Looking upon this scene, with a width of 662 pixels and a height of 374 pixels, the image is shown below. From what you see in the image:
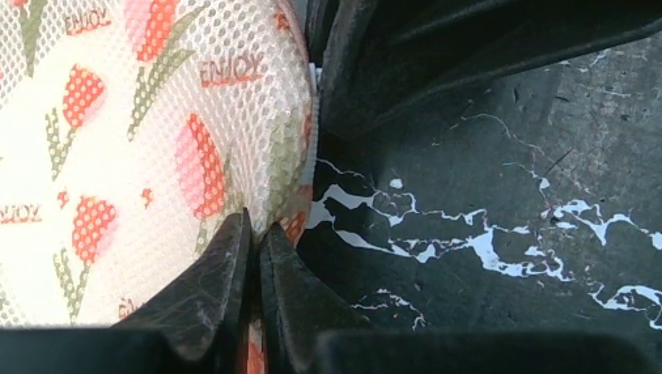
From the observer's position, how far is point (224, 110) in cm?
14.7

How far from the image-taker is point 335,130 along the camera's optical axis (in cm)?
14.2

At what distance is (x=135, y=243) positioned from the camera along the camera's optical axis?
0.562 feet

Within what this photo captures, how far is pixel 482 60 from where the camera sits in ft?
0.429

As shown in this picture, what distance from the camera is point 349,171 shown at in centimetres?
22.1

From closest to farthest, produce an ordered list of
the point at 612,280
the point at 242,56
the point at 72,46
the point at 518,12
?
1. the point at 518,12
2. the point at 242,56
3. the point at 72,46
4. the point at 612,280

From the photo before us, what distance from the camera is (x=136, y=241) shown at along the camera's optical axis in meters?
0.171

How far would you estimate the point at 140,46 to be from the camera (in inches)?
6.41

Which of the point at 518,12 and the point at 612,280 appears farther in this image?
the point at 612,280

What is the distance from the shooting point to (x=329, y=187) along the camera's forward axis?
0.222m

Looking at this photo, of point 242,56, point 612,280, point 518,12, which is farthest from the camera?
point 612,280

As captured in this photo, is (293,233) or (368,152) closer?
(293,233)

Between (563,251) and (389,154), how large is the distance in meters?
0.069

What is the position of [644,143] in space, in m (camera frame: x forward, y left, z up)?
(0.206, -0.106, 0.015)

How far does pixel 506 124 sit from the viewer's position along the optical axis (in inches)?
8.35

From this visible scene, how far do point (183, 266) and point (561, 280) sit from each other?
132 mm

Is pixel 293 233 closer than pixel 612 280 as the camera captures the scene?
Yes

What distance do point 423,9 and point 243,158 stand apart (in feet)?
0.185

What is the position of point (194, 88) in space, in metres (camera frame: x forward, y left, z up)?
(0.153, 0.038, 0.027)

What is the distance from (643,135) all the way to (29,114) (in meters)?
0.211

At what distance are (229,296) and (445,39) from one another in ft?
0.244

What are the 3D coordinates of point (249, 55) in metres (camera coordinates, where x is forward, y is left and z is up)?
(0.142, 0.021, 0.034)

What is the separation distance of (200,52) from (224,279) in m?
0.075
